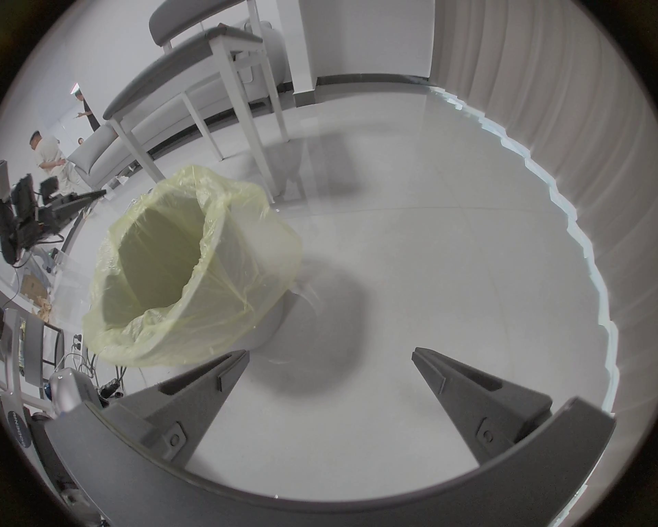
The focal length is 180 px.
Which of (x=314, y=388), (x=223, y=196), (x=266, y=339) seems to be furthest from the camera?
(x=266, y=339)

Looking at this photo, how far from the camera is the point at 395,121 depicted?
2.261 ft

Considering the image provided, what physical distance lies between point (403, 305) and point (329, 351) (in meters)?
0.161

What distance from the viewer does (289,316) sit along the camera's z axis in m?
0.334

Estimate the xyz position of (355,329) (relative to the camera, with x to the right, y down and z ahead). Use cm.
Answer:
(5.0, 11.8, 30.9)

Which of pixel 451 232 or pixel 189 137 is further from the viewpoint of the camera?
pixel 189 137

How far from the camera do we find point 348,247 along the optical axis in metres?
0.388

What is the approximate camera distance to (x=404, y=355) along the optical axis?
0.910 ft

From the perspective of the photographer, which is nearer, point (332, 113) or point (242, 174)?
point (242, 174)

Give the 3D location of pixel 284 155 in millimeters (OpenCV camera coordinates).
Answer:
(-170, -419, 612)

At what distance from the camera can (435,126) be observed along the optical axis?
0.656 metres

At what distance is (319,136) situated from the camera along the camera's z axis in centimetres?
65.7

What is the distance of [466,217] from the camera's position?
15.34 inches

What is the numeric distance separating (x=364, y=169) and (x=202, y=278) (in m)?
0.542

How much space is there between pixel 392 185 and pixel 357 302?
34.7cm

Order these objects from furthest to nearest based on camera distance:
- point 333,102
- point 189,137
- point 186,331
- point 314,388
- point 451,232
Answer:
point 189,137 > point 333,102 > point 451,232 > point 314,388 > point 186,331

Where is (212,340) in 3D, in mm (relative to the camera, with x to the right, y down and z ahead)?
(-112, 74, 146)

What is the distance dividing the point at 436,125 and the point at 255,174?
2.935 ft

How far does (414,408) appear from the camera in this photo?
0.231 m

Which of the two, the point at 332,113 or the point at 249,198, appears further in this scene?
the point at 332,113

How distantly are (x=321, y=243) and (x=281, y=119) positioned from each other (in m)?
0.588

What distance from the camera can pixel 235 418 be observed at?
24.7cm

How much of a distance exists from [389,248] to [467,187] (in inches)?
14.51
